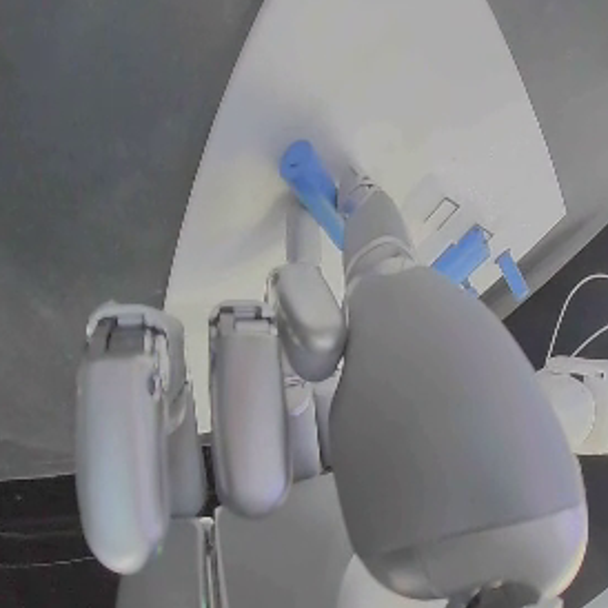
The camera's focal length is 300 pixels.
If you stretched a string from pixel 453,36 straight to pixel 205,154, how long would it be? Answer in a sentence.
The distance separating pixel 453,36 and pixel 205,154 is roughly 9.9 cm.
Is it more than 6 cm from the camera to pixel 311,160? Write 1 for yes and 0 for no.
1
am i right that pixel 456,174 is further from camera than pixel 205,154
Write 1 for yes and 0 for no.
1
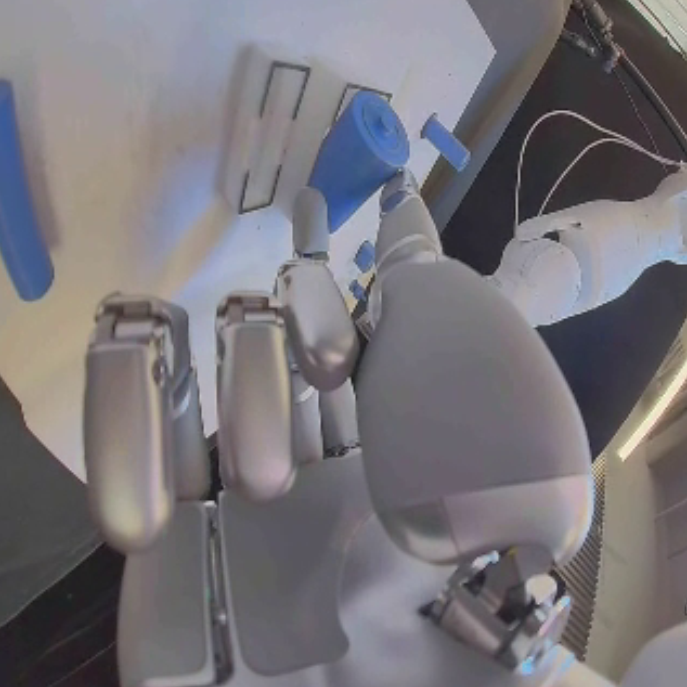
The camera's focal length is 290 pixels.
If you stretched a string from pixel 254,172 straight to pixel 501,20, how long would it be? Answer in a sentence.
The distance separating pixel 254,172 and pixel 501,20 is roughly 26.6 cm.
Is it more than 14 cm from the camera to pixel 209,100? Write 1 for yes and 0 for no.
0
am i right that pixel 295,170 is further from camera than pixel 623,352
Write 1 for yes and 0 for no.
0
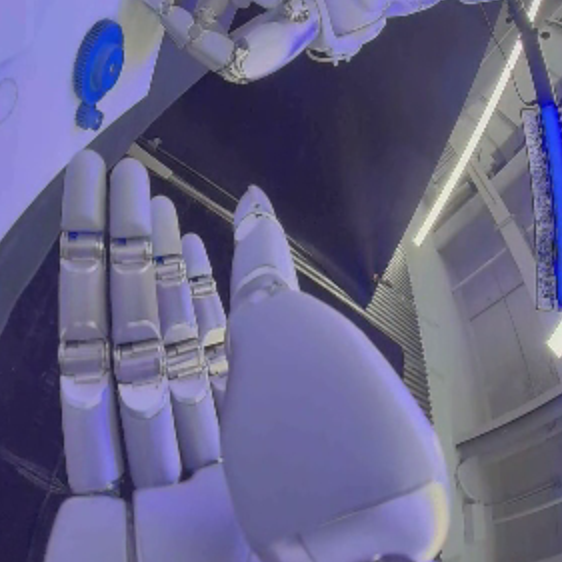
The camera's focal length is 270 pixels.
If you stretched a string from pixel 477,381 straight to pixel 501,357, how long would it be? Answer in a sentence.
The distance separating pixel 477,381 and pixel 501,357 is roughly 32.0 cm.
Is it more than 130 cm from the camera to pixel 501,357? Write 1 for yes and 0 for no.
1
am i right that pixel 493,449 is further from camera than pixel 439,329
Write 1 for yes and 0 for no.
0
